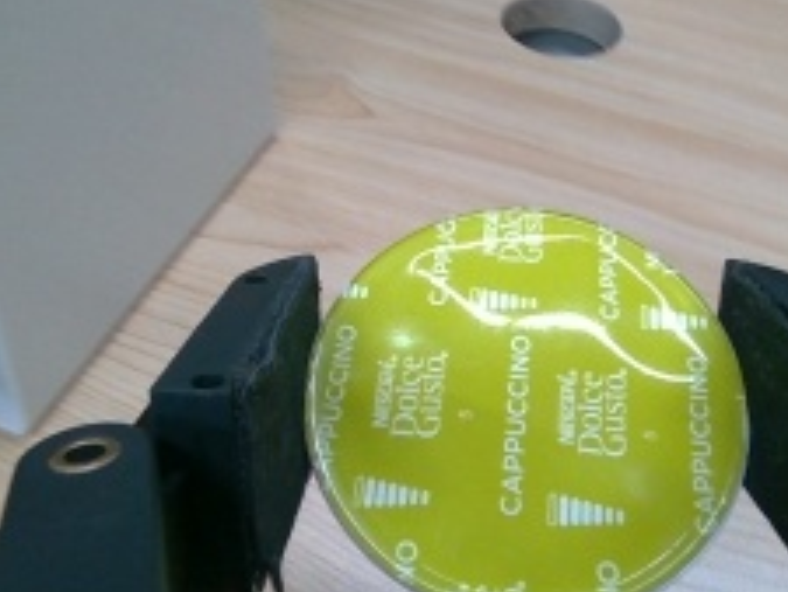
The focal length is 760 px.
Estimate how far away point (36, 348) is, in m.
0.175
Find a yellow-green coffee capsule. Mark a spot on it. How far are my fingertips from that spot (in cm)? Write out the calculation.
Where the fingertips would meet: at (514, 334), depth ≈ 11.2 cm
Yellow-green coffee capsule: at (530, 425), depth ≈ 8.7 cm
Forward = object depth - fingertip depth = 8.7 - 11.2 = -2.5 cm
Right of the fingertips ≈ 0.0 cm
Down from the fingertips ≈ 0.9 cm
Straight-line distance = sqrt(forward^2 + right^2 + down^2) = sqrt((-2.5)^2 + 0.0^2 + 0.9^2) = 2.7 cm
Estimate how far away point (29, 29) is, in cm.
14.7
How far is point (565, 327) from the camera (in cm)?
9.1
